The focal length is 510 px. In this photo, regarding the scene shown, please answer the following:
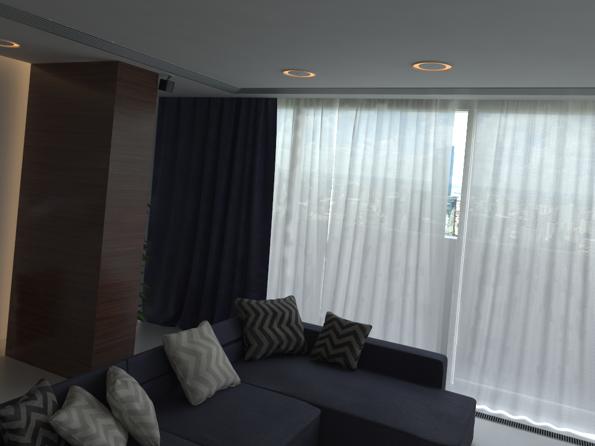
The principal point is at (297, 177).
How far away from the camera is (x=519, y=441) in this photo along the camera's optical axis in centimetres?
373

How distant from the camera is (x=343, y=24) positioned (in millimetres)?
2577

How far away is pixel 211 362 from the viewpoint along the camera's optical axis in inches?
130

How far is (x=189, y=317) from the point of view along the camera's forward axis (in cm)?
559

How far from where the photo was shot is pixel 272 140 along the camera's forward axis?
523cm

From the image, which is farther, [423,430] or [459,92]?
[459,92]

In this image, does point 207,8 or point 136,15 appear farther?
point 136,15

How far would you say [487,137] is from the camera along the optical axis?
431cm

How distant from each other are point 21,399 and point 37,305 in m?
2.20

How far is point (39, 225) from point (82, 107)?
108cm

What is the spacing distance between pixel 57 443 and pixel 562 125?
3950 millimetres

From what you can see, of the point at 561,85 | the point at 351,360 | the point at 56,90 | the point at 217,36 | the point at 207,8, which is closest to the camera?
the point at 207,8

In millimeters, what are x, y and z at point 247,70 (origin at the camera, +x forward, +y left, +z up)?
(3945, 382, 820)

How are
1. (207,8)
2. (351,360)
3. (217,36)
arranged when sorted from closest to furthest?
1. (207,8)
2. (217,36)
3. (351,360)

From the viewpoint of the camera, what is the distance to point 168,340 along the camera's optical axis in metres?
3.24

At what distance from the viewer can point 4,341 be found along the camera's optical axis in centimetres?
457

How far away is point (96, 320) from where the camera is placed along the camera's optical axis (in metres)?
4.00

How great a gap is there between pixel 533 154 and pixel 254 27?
2624mm

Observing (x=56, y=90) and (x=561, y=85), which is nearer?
(x=561, y=85)

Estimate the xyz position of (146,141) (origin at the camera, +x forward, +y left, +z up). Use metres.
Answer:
(4.33, 1.28, 0.30)

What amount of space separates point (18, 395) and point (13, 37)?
2.57 m

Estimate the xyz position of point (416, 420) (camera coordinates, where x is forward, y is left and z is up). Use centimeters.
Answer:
(323, -75, -153)

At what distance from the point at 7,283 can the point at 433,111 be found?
4.09 m
